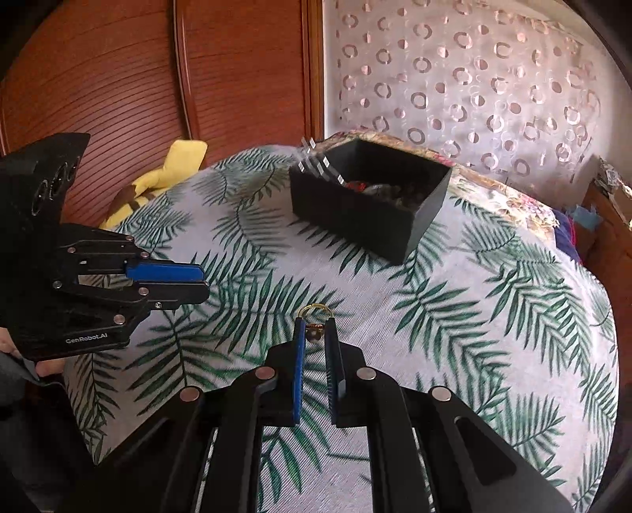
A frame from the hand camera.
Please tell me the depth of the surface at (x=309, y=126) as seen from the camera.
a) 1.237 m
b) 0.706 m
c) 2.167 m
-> a)
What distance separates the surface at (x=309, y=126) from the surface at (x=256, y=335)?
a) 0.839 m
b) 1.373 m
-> b)
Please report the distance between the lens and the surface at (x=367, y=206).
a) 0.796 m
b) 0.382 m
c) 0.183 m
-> c)
